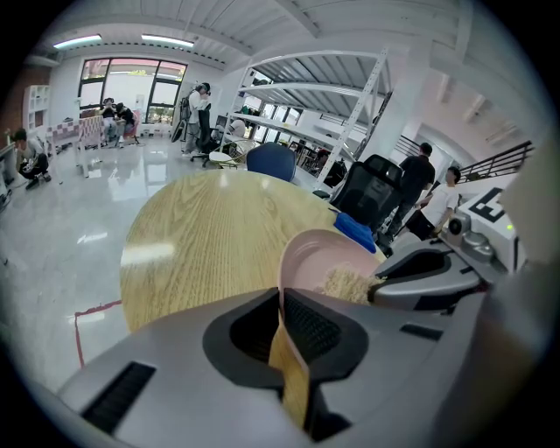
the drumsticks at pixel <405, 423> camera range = no drumsticks visible
camera range to the spot at pixel <311, 191> = 1023mm
round light-wood desk pixel = <200, 236>
